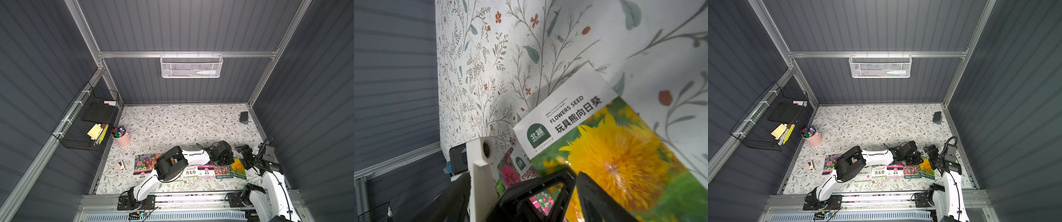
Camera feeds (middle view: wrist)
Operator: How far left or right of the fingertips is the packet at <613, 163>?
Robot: Measured left/right from the fingertips, the packet at <613, 163> sits 85 millimeters to the right.
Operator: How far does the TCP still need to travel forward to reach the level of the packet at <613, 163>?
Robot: In the gripper's forward direction, the gap from the tips to the packet at <613, 163> measures 24 millimeters.
